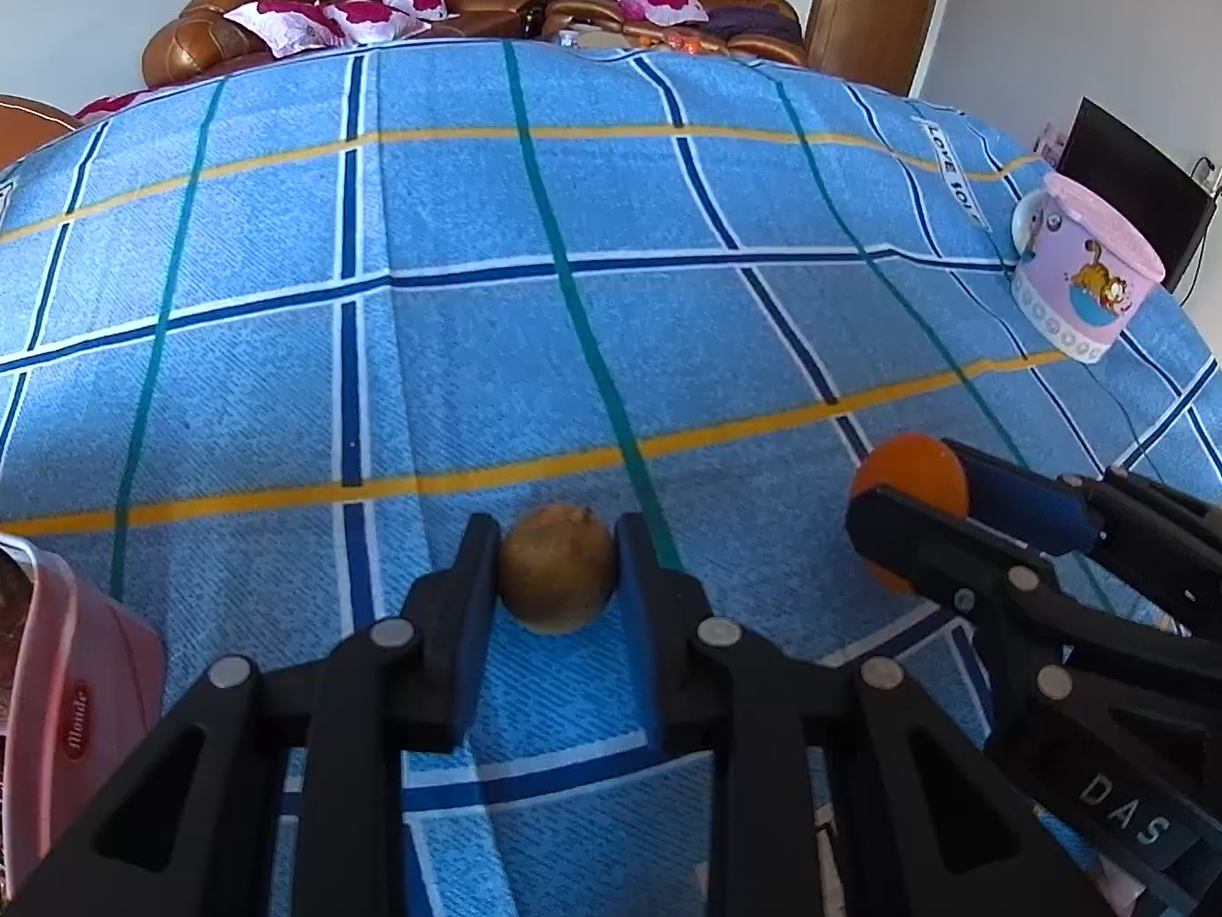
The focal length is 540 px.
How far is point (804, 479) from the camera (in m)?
0.15
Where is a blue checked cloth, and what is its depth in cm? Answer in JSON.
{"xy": [484, 320], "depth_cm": 17.7}
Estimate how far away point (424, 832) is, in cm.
8.3
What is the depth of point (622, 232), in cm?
20.8
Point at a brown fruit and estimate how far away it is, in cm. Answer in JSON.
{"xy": [559, 568], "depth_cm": 10.4}
